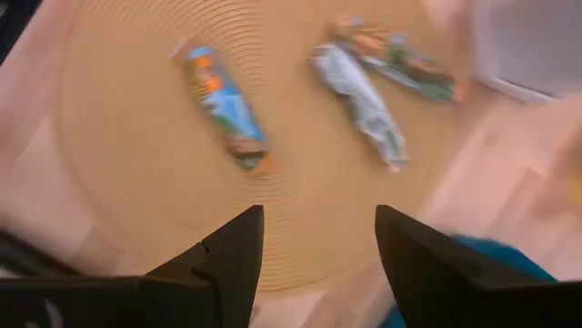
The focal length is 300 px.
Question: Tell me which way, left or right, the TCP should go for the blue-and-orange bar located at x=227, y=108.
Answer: Left

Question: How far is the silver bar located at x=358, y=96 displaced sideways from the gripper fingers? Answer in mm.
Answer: Right 47 mm

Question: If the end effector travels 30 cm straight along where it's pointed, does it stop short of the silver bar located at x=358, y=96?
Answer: No

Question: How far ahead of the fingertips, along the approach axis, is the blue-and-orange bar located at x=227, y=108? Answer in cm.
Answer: About 15.7 cm

